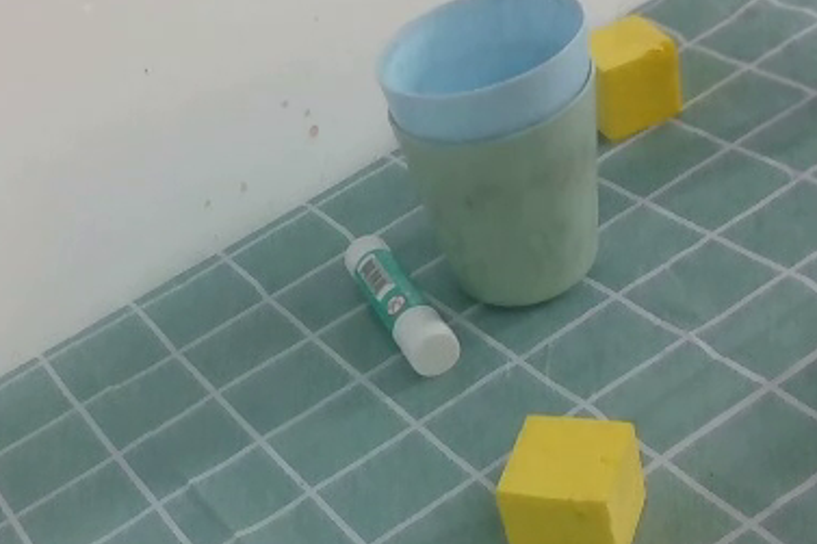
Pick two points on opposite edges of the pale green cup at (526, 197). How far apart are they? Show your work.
Actual span ≈ 6.3 cm
Edges: (432, 219), (596, 181)
Apparent span = √((596 - 432)² + (219 - 181)²) = 168 px
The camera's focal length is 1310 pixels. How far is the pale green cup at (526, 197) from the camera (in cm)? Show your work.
Distance from the camera = focal length × actual span / apparent span = 1310 × 6.3 / 168 = 49.1 cm
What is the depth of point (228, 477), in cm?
50.1
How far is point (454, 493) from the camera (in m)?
0.461
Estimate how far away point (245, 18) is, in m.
0.571
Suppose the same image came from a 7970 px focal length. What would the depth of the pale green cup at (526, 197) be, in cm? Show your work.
Distance from the camera = focal length × actual span / apparent span = 7970 × 6.3 / 168 = 298.9 cm
